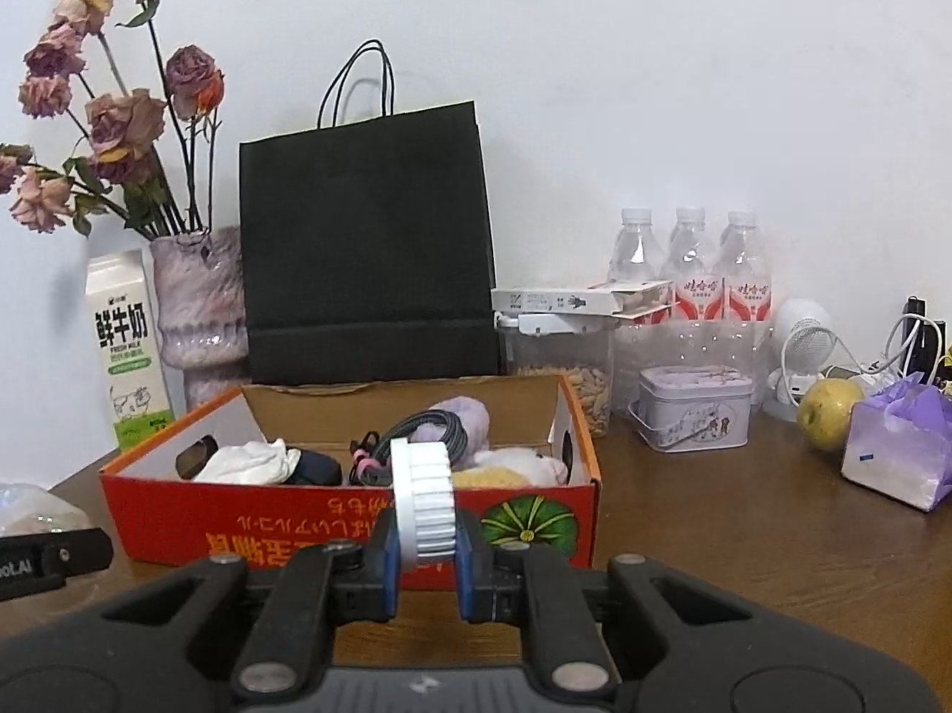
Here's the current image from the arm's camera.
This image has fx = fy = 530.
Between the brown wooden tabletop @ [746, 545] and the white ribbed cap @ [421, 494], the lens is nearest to the white ribbed cap.
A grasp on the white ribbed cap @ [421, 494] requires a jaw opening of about 0.6 in.
